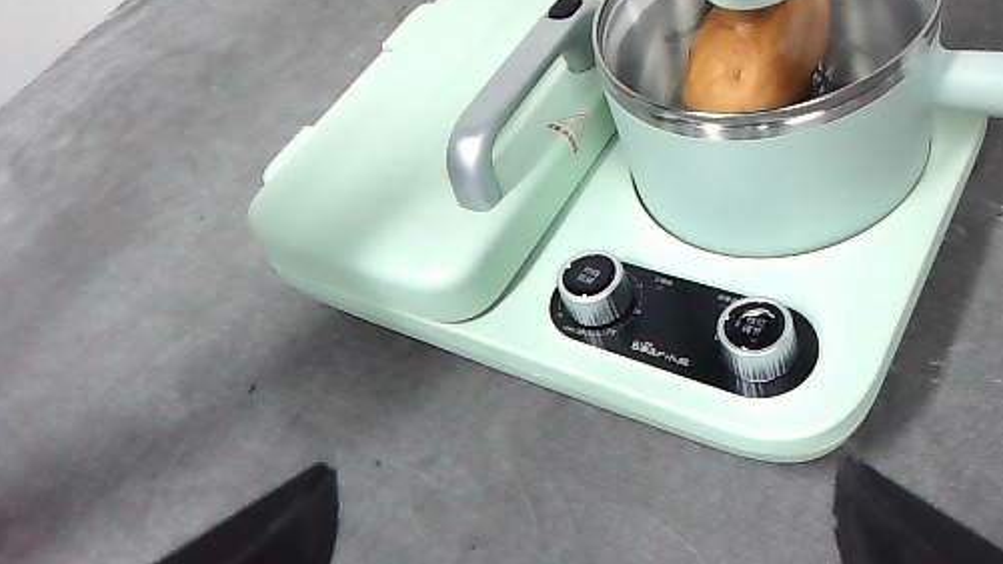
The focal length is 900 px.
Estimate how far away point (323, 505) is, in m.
0.116
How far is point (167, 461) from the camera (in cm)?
52.2
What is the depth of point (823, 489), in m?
0.411
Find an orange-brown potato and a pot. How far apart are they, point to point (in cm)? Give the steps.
Orange-brown potato: pixel (753, 59), depth ≈ 40.8 cm
Pot: pixel (793, 179), depth ≈ 39.0 cm
Gap across the image ≈ 5.8 cm
Depth gap = 40.8 - 39.0 = 1.8 cm
Total distance = √(gap across the image² + depth gap²) = √(5.8² + 1.8²) = 6.1 cm
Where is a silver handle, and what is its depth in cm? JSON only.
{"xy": [561, 33], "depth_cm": 47.0}
